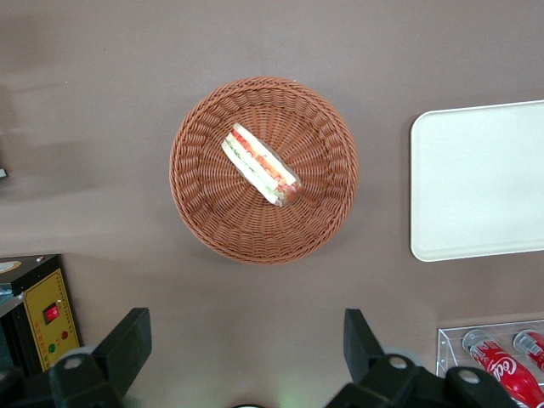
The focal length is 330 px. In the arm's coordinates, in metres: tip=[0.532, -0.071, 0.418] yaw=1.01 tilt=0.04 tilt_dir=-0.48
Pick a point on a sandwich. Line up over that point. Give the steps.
Sandwich: at (260, 163)
Where the gripper would land: (264, 188)
Error right in the image ≈ -0.003 m
Error up in the image ≈ 0.050 m
Image right, in the arm's axes = (cos(yaw), sin(yaw)) = (cos(1.01), sin(1.01)) = (0.532, 0.847)
Image up, in the arm's axes = (-sin(yaw), cos(yaw)) = (-0.847, 0.532)
Move = error right · image right + error up · image up = -0.003 · (0.532, 0.847) + 0.050 · (-0.847, 0.532) = (-0.044, 0.024) m
Target = tip + move = (0.532, -0.071) + (-0.044, 0.024) = (0.488, -0.047) m
Length of the move = √((-0.044)² + 0.024²) = 0.050 m
Lined up to begin with (within 0.02 m)? 0.050 ≥ 0.02, so no
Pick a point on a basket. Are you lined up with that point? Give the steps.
Basket: at (199, 217)
Where the gripper would land: (264, 188)
Error right in the image ≈ -0.108 m
Error up in the image ≈ -0.040 m
Image right, in the arm's axes = (cos(yaw), sin(yaw)) = (cos(1.01), sin(1.01)) = (0.532, 0.847)
Image up, in the arm's axes = (-sin(yaw), cos(yaw)) = (-0.847, 0.532)
Move = error right · image right + error up · image up = -0.108 · (0.532, 0.847) + (-0.040) · (-0.847, 0.532) = (-0.024, -0.113) m
Target = tip + move = (0.532, -0.071) + (-0.024, -0.113) = (0.508, -0.184) m
Length of the move = √((-0.024)² + (-0.113)²) = 0.116 m
Lined up (within 0.02 m)? 0.116 ≥ 0.02, so no
